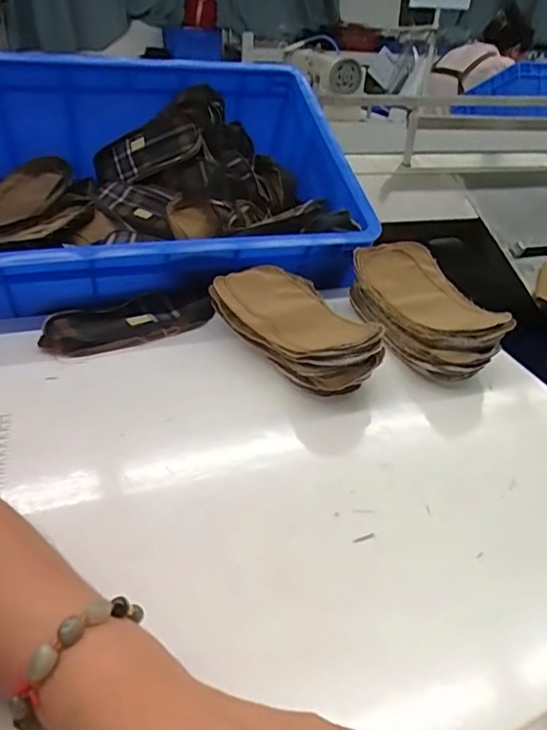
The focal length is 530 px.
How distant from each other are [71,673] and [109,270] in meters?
0.43

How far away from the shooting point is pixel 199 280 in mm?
620

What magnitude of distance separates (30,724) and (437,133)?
110.7 cm

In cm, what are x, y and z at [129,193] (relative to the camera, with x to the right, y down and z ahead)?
(-20.8, -24.7, 76.5)

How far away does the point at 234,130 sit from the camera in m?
0.83

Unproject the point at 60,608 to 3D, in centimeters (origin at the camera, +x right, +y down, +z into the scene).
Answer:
(-9.5, 10.9, 23.8)

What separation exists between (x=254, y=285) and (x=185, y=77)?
0.41 m

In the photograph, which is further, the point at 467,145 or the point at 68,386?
the point at 467,145

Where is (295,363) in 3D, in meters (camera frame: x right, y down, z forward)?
(0.020, -0.001, 0.478)

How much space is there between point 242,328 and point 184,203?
0.29 m

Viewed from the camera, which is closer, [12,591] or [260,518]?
[12,591]

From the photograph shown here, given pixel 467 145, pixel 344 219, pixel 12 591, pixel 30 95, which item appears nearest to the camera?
pixel 12 591

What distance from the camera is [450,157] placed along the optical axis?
107.7 centimetres

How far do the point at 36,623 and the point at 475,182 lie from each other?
1.11 metres

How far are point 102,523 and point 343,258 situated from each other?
16.10 inches

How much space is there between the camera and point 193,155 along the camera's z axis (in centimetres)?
76.2

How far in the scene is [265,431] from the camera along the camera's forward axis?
0.46 meters

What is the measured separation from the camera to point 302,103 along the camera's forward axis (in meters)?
0.76

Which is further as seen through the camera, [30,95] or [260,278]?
[30,95]

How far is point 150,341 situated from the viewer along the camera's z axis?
1.794ft

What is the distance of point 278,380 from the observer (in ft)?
1.63

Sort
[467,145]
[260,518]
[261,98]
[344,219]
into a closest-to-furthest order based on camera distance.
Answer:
[260,518], [344,219], [261,98], [467,145]

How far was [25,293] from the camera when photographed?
1.853ft
